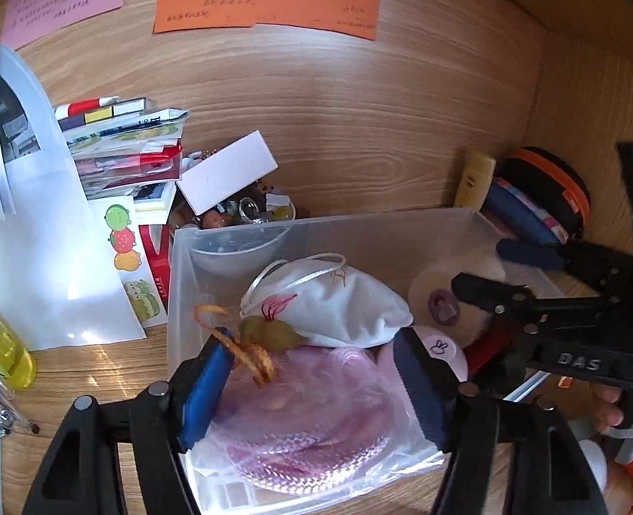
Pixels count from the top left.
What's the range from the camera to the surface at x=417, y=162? Looks like 0.335 m.
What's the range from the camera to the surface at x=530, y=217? Looks like 0.286 m.
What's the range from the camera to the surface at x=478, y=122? Looks like 0.322 m.
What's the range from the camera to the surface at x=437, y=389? Looks like 0.073 m.
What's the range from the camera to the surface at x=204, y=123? Looks like 0.224 m.
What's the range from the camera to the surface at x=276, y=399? Looks like 0.093 m.
